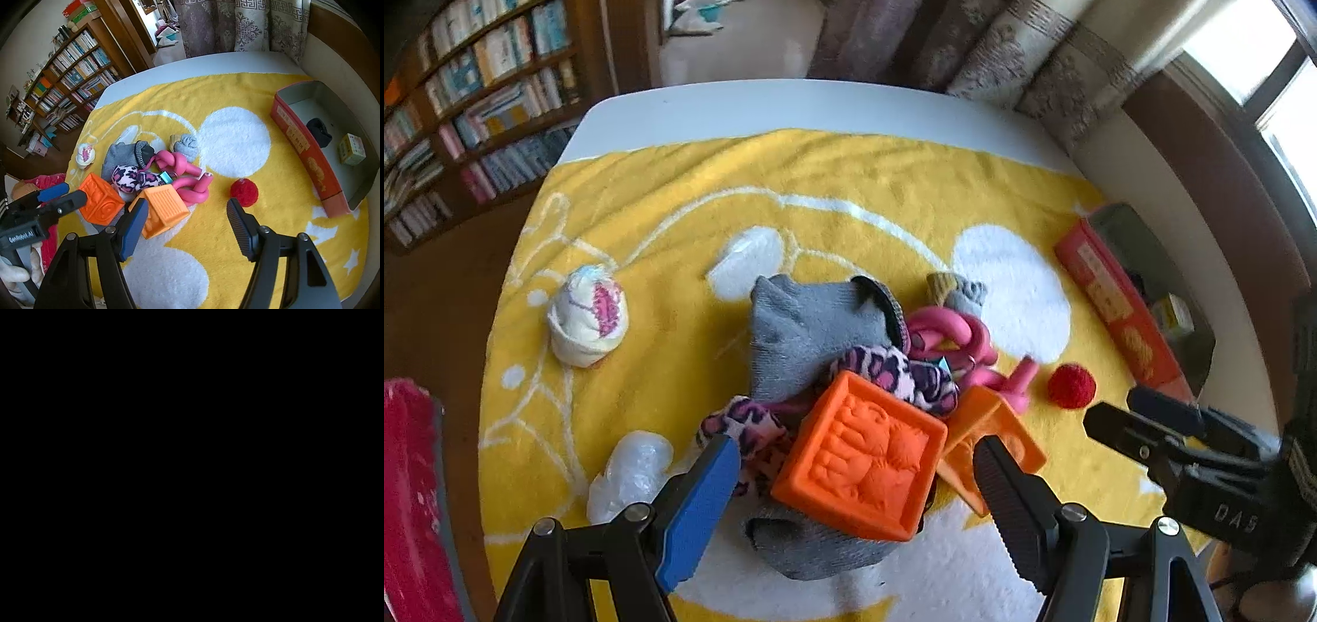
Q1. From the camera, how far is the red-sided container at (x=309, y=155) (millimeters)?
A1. 172 millimetres, roughly.

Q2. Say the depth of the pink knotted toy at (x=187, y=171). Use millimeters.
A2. 230 millimetres, roughly.

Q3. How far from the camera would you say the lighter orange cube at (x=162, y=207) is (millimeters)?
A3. About 173 millimetres from the camera.

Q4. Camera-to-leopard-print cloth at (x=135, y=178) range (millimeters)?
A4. Roughly 214 millimetres from the viewpoint.

